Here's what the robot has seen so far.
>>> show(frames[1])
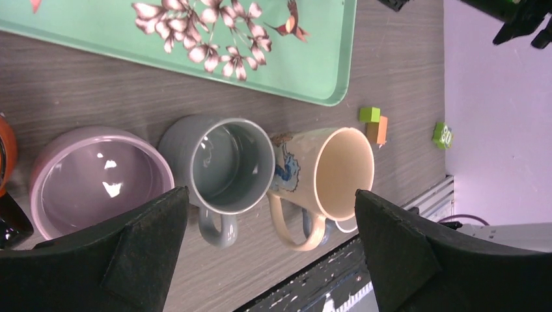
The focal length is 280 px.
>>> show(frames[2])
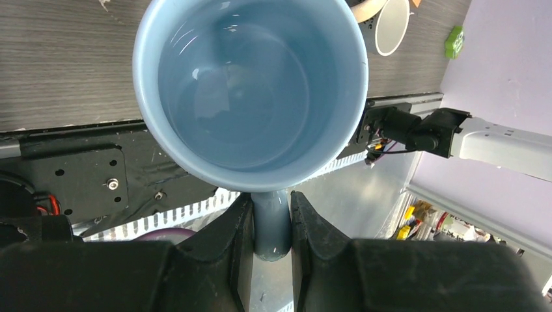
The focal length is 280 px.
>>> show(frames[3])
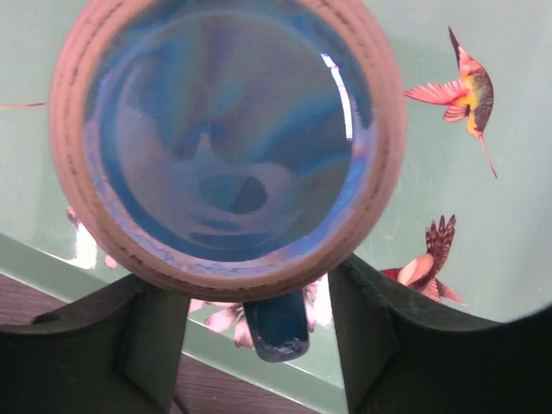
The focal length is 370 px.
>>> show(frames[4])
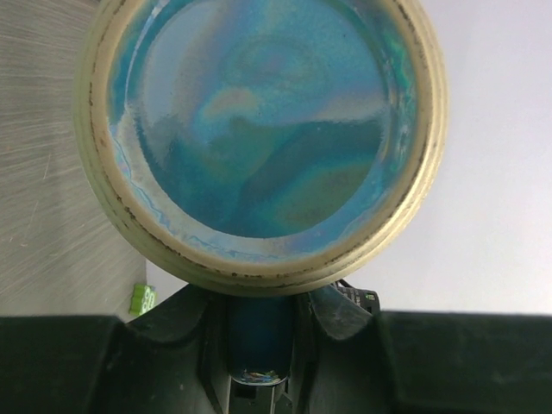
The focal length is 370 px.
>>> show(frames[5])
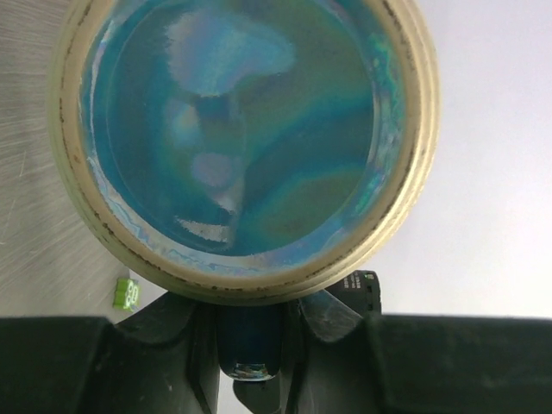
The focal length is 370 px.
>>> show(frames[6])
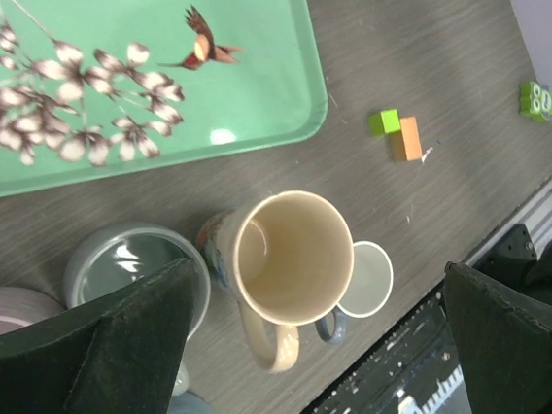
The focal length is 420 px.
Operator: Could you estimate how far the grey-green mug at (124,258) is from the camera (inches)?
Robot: About 14.7 inches
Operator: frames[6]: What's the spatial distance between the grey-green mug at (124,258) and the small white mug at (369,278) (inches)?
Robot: About 8.6 inches
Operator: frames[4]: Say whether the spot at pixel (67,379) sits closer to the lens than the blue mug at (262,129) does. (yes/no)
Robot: Yes
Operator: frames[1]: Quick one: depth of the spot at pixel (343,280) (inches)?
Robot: About 20.0 inches
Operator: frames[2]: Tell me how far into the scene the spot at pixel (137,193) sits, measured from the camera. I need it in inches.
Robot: About 11.5 inches
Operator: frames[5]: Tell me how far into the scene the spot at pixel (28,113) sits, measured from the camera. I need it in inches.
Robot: About 14.2 inches
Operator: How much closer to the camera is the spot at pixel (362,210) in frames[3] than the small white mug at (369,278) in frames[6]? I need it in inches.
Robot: 11.8 inches
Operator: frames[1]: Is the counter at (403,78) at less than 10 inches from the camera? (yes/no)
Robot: No
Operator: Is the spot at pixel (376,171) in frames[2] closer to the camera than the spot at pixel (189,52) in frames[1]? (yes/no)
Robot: No
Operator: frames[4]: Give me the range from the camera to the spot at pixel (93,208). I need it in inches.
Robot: About 18.3 inches
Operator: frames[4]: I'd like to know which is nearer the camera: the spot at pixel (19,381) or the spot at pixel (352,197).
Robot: The spot at pixel (19,381)
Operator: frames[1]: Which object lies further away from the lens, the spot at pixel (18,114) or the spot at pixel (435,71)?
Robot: The spot at pixel (435,71)
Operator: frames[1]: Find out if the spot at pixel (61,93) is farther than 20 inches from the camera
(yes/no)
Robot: No
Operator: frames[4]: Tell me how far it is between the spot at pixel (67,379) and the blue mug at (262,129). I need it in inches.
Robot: About 2.7 inches
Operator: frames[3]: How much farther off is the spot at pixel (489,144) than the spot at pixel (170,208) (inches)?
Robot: About 4.9 inches
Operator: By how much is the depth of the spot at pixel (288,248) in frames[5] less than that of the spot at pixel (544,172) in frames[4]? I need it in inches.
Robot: 19.5 inches
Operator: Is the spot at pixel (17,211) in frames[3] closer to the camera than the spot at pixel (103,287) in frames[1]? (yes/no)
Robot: No
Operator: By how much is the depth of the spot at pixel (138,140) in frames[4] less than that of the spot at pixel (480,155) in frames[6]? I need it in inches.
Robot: 18.8 inches
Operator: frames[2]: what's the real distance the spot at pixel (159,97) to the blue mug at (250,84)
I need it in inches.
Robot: About 1.8 inches
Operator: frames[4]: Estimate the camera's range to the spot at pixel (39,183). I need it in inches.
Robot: About 14.2 inches
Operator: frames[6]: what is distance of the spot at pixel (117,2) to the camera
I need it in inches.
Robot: About 14.8 inches
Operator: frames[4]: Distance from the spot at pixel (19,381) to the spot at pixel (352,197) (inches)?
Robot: About 2.8 inches
